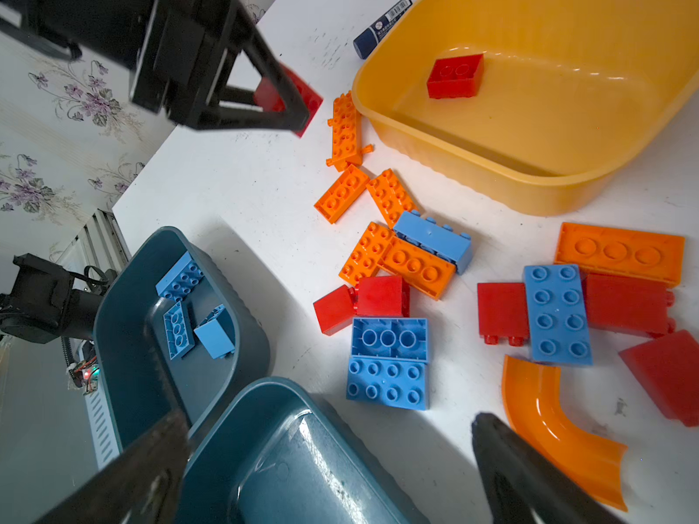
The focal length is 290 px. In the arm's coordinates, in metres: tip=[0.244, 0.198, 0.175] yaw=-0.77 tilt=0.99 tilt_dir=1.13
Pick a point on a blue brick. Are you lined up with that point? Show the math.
Blue brick: at (553, 282)
Spot straight below the gripper: (420, 415)
Error right in the picture ≈ 0.107 m
Error up in the picture ≈ 0.078 m
Picture right, in the arm's axes = (cos(yaw), sin(yaw)) = (cos(-0.77), sin(-0.77)) = (0.718, -0.696)
Picture up, in the arm's axes = (-sin(yaw), cos(yaw)) = (0.696, 0.718)
Move = error right * picture right + error up * picture up = 0.107 * (0.718, -0.696) + 0.078 * (0.696, 0.718) = (0.131, -0.018) m
Target = tip + move = (0.244, 0.198) + (0.131, -0.018) = (0.375, 0.180) m
Distance to move = sqrt(0.131^2 + (-0.018)^2) = 0.132 m
Lined up (within 0.02 m)? 0.132 >= 0.02, so no
